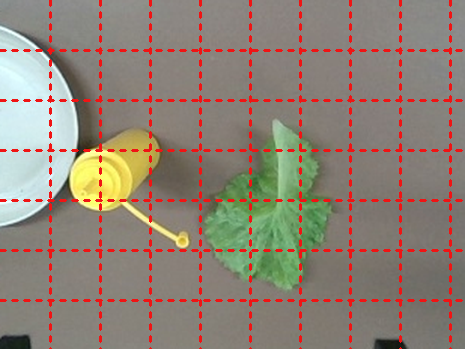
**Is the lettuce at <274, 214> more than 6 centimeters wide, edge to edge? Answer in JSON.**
{"estimate": true}

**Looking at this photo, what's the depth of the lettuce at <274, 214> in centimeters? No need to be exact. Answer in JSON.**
{"estimate_cm": 56}

